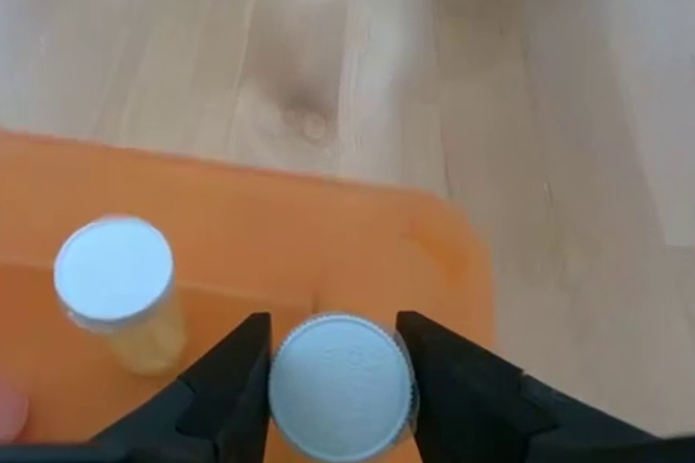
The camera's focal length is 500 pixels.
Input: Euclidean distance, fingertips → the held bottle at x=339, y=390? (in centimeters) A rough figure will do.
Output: 2 centimeters in a straight line.
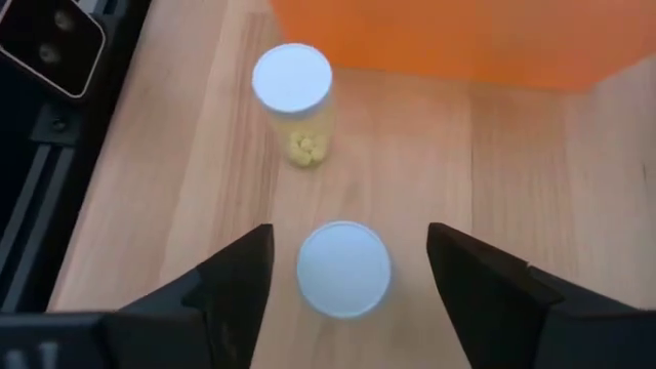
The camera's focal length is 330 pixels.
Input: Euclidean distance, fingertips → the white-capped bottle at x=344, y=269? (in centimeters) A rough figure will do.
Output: 2 centimeters in a straight line.
